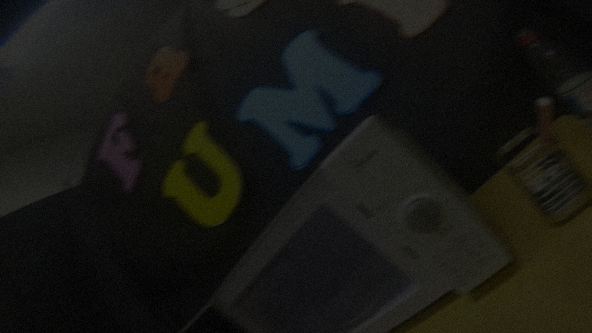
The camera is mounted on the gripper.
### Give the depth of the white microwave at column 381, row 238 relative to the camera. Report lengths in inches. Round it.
12 inches

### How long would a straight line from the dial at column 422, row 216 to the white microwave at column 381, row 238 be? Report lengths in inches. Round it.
2 inches

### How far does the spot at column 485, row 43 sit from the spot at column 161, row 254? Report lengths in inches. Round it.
49 inches

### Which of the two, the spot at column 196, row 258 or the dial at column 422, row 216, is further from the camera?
the spot at column 196, row 258

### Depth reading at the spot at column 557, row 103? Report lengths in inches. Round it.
19 inches

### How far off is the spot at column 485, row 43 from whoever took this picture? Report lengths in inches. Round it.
21 inches

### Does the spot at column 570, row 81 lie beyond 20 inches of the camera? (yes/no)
no

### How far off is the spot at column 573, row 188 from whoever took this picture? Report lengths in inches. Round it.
9 inches

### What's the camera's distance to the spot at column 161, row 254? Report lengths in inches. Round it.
41 inches

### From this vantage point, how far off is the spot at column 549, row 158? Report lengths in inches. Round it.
10 inches

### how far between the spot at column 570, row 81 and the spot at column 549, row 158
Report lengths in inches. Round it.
5 inches

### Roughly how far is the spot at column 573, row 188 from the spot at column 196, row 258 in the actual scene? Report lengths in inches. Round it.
41 inches

